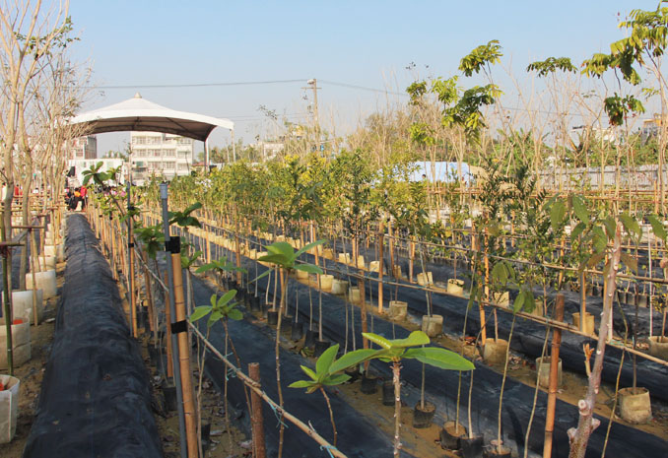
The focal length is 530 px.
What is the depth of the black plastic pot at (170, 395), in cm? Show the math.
Edge pixels: (167, 381), (172, 411)
Actual span: about 26.5 cm
Span in pixels = sqrt((172 - 167)^2 + (411 - 381)^2) = 30 px
Distance from the camera = focal length * actual span / span in pixels = 530 * 26.5 / 30 = 468.2 cm
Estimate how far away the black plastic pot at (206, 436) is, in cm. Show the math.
Edge pixels: (205, 422), (204, 455)
Actual span: about 25.2 cm
Span in pixels = sqrt((205 - 204)^2 + (455 - 422)^2) = 33 px
Distance from the camera = focal length * actual span / span in pixels = 530 * 25.2 / 33 = 404.7 cm
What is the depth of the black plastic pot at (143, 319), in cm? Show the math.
Edge pixels: (142, 305), (145, 332)
Actual span: about 35.6 cm
Span in pixels = sqrt((145 - 142)^2 + (332 - 305)^2) = 27 px
Distance from the camera = focal length * actual span / span in pixels = 530 * 35.6 / 27 = 698.8 cm
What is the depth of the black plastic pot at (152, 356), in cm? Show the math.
Edge pixels: (151, 343), (157, 367)
Actual span: about 27.0 cm
Span in pixels = sqrt((157 - 151)^2 + (367 - 343)^2) = 25 px
Distance from the camera = focal length * actual span / span in pixels = 530 * 27.0 / 25 = 572.4 cm
